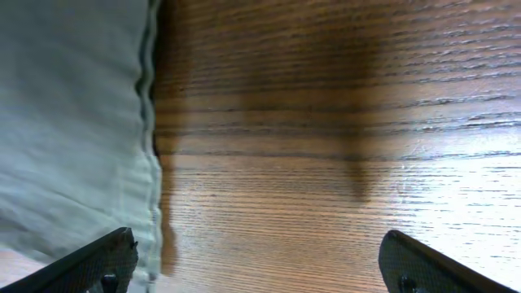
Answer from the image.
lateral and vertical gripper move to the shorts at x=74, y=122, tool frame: 0.100m left, then 0.023m up
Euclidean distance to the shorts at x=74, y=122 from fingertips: 0.120m
